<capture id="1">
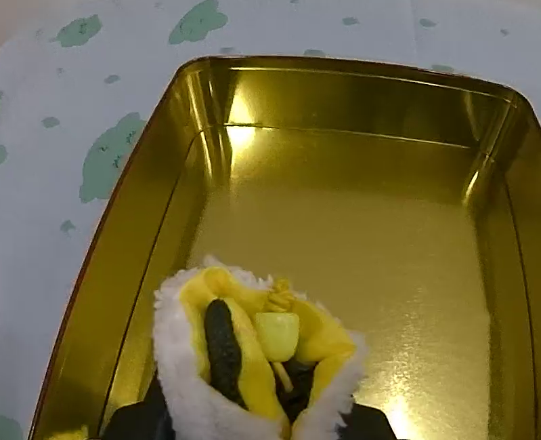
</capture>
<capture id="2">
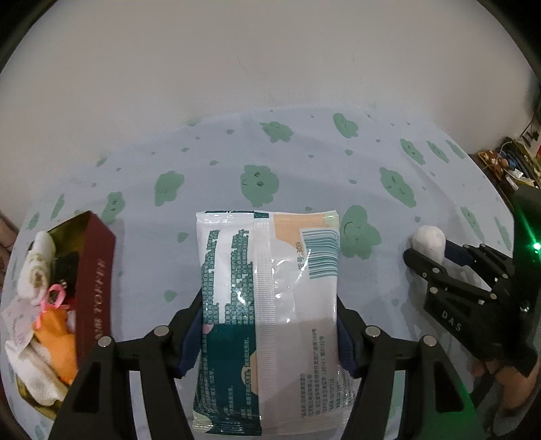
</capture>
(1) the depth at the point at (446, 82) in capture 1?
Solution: 19 centimetres.
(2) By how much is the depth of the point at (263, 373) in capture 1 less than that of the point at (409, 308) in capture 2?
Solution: 5 centimetres.
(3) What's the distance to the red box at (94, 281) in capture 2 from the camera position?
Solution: 15 centimetres.
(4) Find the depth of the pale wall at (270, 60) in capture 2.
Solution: 26 centimetres.
